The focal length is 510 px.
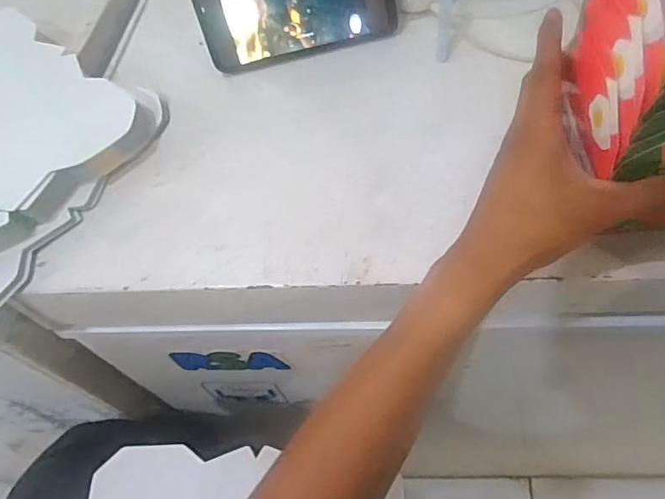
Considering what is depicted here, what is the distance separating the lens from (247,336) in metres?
0.437

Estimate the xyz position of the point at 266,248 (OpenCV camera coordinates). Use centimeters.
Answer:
(-4.5, -0.2, 36.2)

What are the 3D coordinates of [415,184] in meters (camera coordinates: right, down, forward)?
(0.062, -0.049, 0.367)

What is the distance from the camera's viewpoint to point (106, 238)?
38.0 centimetres

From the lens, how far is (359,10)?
44.4 cm

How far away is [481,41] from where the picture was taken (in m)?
0.443

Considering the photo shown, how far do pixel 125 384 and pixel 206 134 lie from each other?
0.958ft

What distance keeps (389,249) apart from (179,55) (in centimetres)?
29.6

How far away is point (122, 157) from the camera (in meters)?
0.405

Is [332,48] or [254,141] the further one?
[332,48]

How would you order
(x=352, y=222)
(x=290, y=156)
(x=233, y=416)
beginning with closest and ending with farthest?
(x=352, y=222) → (x=290, y=156) → (x=233, y=416)

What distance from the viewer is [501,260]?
276 millimetres

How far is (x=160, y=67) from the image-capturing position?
1.568 ft

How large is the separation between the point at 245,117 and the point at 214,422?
368mm

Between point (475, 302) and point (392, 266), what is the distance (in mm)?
74

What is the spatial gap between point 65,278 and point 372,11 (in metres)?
0.328

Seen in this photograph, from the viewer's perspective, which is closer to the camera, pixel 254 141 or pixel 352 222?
pixel 352 222

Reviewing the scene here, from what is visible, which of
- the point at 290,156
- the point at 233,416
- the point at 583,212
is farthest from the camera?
the point at 233,416

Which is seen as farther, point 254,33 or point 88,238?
point 254,33

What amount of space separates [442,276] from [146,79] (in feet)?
1.100

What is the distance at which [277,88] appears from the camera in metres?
0.448

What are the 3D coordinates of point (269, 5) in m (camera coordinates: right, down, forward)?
(-0.053, -0.210, 0.429)

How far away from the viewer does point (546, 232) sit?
271mm
